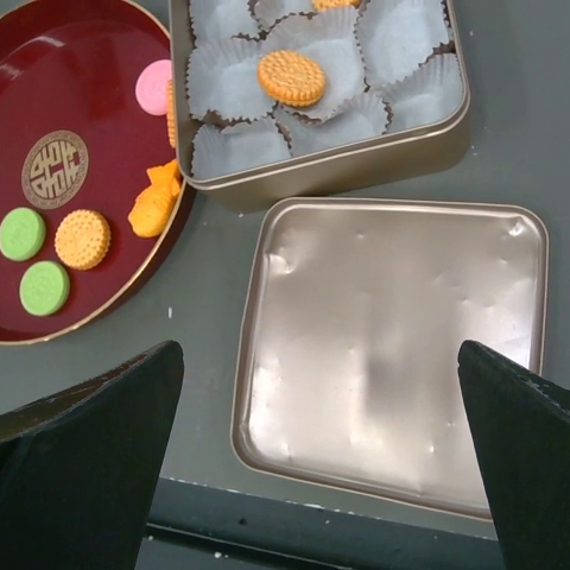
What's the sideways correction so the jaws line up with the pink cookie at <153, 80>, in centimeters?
left: 13.9 cm

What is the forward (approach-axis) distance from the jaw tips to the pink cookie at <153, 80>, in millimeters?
approx. 290 mm

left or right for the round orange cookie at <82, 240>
left

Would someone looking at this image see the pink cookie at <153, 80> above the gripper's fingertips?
yes

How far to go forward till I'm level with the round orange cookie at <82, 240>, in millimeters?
approx. 182 mm

